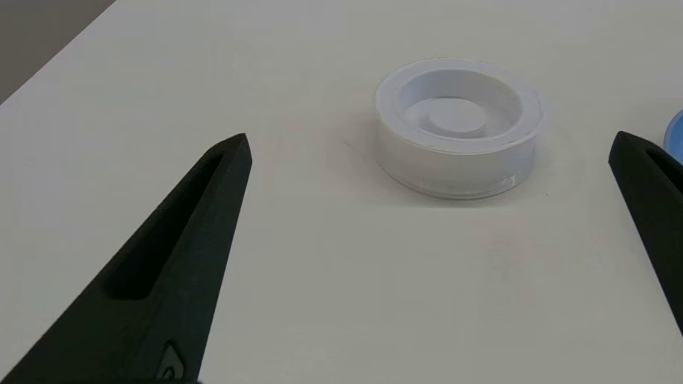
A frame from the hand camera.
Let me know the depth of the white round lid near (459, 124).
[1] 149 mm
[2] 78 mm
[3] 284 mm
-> [3]
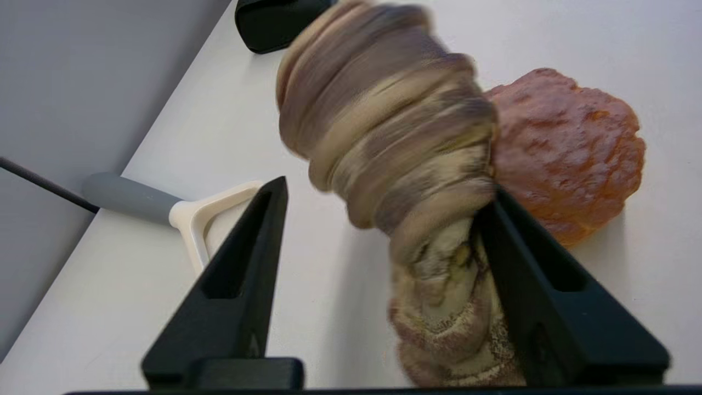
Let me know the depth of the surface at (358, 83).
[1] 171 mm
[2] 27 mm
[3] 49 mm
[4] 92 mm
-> [4]
